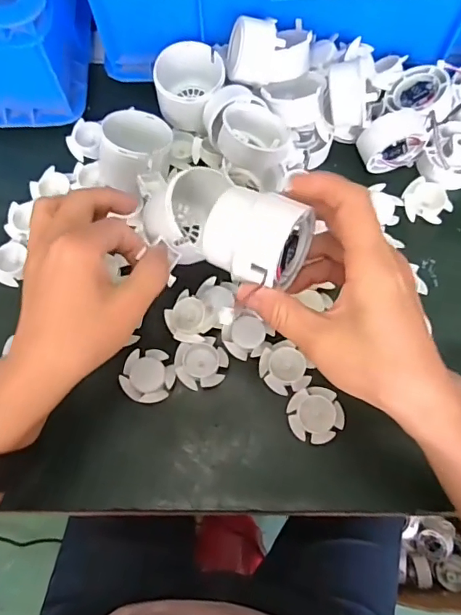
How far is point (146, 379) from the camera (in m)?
0.37
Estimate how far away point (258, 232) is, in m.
0.26
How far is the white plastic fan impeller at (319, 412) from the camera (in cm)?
36.4
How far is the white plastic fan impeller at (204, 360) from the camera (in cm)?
37.9
